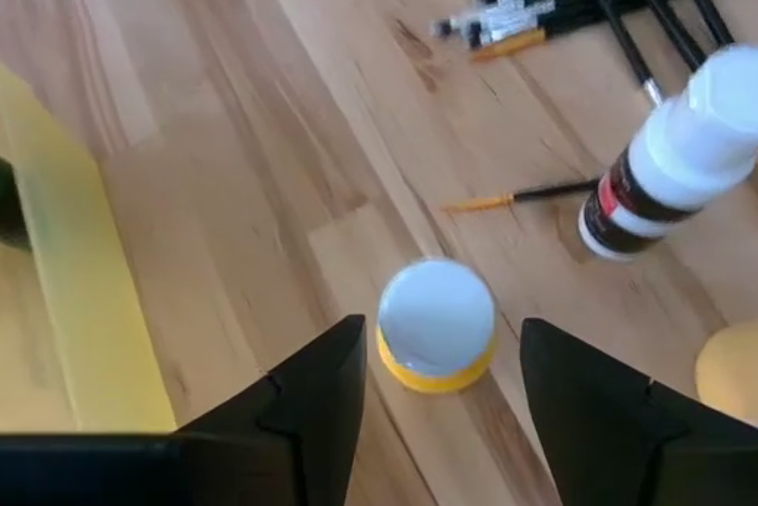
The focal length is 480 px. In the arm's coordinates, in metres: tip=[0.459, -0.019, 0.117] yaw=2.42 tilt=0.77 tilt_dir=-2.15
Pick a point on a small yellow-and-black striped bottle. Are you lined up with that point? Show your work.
Small yellow-and-black striped bottle: at (435, 327)
Going straight down, the gripper lands at: (449, 348)
Gap right in the image ≈ -0.003 m
Gap up in the image ≈ 0.004 m
Image right, in the arm's axes = (cos(yaw), sin(yaw)) = (cos(2.42), sin(2.42)) = (-0.751, 0.661)
Image up, in the arm's axes = (-sin(yaw), cos(yaw)) = (-0.661, -0.751)
Move = gap right × image right + gap up × image up = -0.003 × (-0.751, 0.661) + 0.004 × (-0.661, -0.751) = (0.000, -0.005) m
Target = tip + move = (0.459, -0.019) + (0.000, -0.005) = (0.459, -0.024) m
Length of the move = √(0.000² + (-0.005)²) = 0.005 m
Lined up (within 0.02 m)? 0.005 < 0.02, so yes
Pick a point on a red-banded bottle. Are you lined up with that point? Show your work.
Red-banded bottle: at (682, 159)
Going straight down, the gripper lands at: (449, 348)
Gap right in the image ≈ 0.068 m
Gap up in the image ≈ 0.056 m
Image right, in the arm's axes = (cos(yaw), sin(yaw)) = (cos(2.42), sin(2.42)) = (-0.751, 0.661)
Image up, in the arm's axes = (-sin(yaw), cos(yaw)) = (-0.661, -0.751)
Move = gap right × image right + gap up × image up = 0.068 × (-0.751, 0.661) + 0.056 × (-0.661, -0.751) = (-0.088, 0.003) m
Target = tip + move = (0.459, -0.019) + (-0.088, 0.003) = (0.371, -0.016) m
Length of the move = √((-0.088)² + 0.003²) = 0.088 m
Lined up (within 0.02 m)? 0.088 ≥ 0.02, so no
